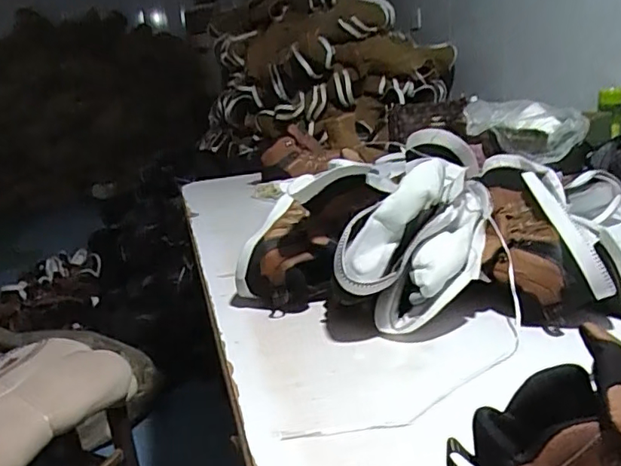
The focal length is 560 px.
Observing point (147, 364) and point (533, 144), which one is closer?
point (533, 144)

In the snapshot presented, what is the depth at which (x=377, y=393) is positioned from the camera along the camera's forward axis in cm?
61.7

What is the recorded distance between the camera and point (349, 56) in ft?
6.960

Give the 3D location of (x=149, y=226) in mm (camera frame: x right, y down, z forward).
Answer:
(-758, -30, 2633)

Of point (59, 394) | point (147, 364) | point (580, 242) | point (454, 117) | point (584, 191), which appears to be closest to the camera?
point (580, 242)

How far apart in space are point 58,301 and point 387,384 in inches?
88.51

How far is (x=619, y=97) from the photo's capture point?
156.0 cm

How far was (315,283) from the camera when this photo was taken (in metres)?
0.842

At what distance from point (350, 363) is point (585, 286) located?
1.021ft

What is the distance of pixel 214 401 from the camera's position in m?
1.823

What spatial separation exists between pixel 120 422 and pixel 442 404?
107.7 centimetres

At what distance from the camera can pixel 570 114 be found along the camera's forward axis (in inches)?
53.62

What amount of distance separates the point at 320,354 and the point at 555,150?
0.931 metres

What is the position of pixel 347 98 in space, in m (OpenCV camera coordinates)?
(0.146, -0.538, 2.237)

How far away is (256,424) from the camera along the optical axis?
605 millimetres

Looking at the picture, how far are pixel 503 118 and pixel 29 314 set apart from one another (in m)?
2.169

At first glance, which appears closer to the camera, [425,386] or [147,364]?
[425,386]

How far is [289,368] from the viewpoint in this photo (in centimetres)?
69.1

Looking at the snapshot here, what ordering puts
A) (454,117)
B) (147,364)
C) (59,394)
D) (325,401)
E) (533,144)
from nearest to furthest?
1. (325,401)
2. (59,394)
3. (533,144)
4. (454,117)
5. (147,364)

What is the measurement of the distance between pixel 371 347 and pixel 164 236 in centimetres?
191.2

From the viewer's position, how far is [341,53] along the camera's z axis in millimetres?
2203

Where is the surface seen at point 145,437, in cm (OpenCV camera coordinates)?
(-53.0, 65.8, 179.9)

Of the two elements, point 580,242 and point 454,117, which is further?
point 454,117
